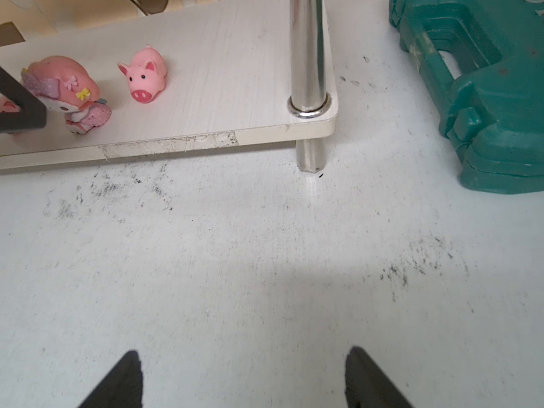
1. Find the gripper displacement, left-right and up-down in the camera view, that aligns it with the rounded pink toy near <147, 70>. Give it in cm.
7.9 to the left and 6.3 up
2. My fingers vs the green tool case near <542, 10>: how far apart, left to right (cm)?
22.9 to the right
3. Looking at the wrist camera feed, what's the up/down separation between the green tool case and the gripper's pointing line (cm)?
10.5 up
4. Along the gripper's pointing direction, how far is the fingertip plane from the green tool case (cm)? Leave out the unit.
20.2
